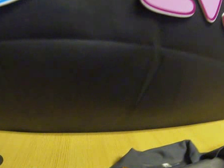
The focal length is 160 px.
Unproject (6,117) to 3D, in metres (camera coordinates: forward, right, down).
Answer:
(0.310, -0.249, 0.089)

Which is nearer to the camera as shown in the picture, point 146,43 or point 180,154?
point 146,43

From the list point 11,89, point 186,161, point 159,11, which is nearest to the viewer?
point 159,11

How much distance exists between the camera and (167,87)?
1.102 feet

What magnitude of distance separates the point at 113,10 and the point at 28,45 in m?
0.15

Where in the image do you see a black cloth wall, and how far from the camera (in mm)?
(67, 77), 280 mm

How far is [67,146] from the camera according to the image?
33.1 centimetres

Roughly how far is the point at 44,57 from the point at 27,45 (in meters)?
0.04

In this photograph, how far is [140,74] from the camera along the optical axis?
0.996 feet

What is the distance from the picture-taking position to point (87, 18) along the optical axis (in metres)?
0.23

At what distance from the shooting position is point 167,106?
0.37 meters

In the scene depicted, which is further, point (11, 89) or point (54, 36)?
point (11, 89)

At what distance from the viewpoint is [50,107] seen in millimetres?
314

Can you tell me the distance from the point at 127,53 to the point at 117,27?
0.06 m

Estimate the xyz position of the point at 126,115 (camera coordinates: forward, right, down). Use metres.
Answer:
(0.368, 0.034, 0.082)

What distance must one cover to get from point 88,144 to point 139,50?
0.26 m

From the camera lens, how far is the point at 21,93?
27.9 cm

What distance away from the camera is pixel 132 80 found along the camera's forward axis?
310 millimetres

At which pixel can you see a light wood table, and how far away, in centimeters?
(67,152), 31.4 centimeters
